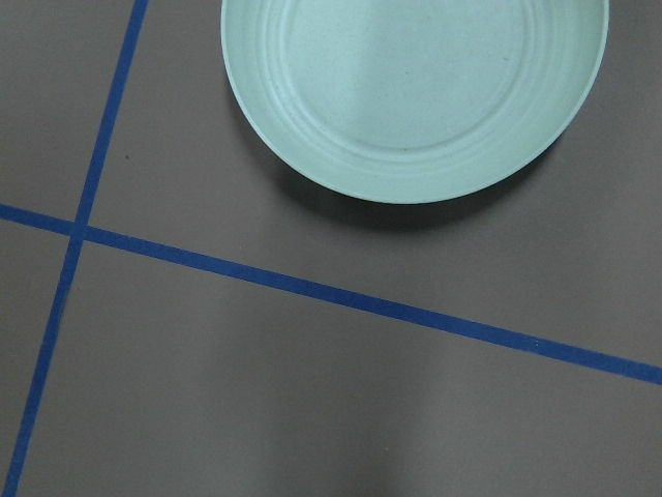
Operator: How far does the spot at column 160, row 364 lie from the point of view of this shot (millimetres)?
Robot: 320 millimetres
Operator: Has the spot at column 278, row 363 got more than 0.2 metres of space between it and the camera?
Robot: yes
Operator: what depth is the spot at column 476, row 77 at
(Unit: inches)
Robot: 11.9 inches
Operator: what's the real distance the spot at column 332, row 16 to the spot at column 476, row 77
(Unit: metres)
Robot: 0.102 metres
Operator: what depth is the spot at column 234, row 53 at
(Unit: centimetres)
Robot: 29.8 centimetres
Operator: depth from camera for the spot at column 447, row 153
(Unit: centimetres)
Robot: 30.0 centimetres
